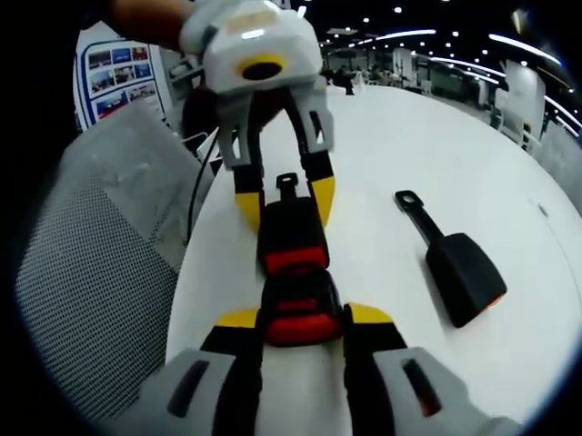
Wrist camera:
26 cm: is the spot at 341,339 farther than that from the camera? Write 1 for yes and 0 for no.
0
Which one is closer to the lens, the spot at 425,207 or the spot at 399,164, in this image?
spot at 425,207
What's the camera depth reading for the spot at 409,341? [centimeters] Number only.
9
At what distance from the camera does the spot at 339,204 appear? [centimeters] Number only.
20
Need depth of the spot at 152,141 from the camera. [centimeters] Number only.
19
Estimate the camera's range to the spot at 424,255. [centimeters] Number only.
14
